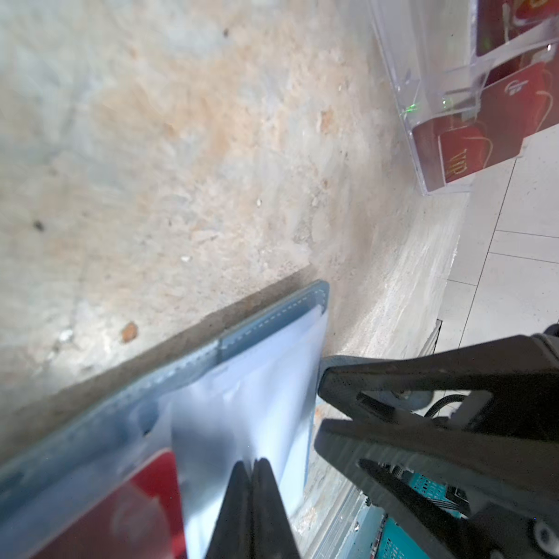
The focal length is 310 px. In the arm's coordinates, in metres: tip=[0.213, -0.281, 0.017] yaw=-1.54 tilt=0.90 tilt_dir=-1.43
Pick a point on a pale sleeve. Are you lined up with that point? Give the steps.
Pale sleeve: at (255, 387)
Spot straight below the gripper: (217, 456)
Gap right in the picture ≈ 0.012 m
Gap up in the picture ≈ 0.021 m
Picture right, in the arm's axes = (cos(yaw), sin(yaw)) = (cos(-1.54), sin(-1.54)) = (0.031, -1.000)
Picture up, in the arm's axes = (-sin(yaw), cos(yaw)) = (1.000, 0.031)
Move = gap right × picture right + gap up × picture up = 0.012 × (0.031, -1.000) + 0.021 × (1.000, 0.031) = (0.021, -0.011) m
New position = tip + move = (0.213, -0.281) + (0.021, -0.011) = (0.234, -0.292) m
Length of the move = √(0.021² + (-0.011)²) = 0.024 m
Lined up (within 0.02 m)? 0.024 ≥ 0.02, so no
